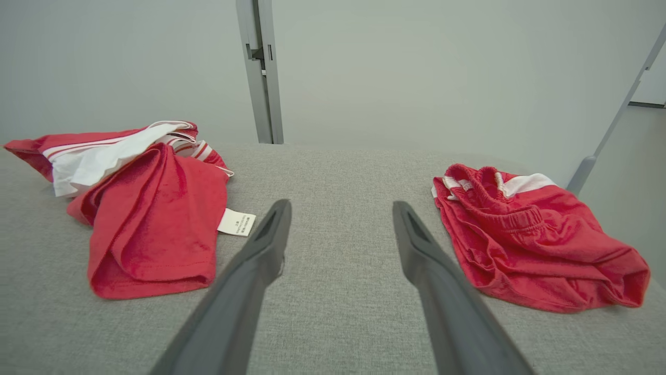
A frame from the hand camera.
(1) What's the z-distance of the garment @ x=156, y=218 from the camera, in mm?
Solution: About 232 millimeters.
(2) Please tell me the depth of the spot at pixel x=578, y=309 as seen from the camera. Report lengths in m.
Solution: About 0.192 meters.
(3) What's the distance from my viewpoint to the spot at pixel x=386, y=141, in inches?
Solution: About 29.9 inches.
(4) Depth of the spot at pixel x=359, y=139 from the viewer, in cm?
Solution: About 75.8 centimeters.
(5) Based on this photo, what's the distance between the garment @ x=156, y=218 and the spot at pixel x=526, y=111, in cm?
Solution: About 87.1 centimeters.
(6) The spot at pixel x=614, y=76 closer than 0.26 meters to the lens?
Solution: No.
